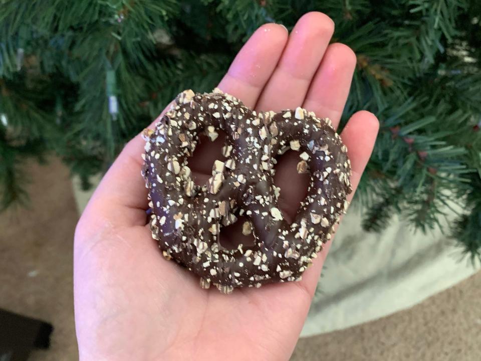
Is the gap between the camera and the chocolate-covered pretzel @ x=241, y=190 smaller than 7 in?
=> No
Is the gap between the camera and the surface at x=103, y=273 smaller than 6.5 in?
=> No
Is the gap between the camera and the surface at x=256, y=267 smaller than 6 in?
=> No
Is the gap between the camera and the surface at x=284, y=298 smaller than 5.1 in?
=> No
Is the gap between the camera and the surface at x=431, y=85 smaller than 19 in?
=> Yes
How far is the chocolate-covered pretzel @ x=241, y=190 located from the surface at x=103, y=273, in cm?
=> 6 cm
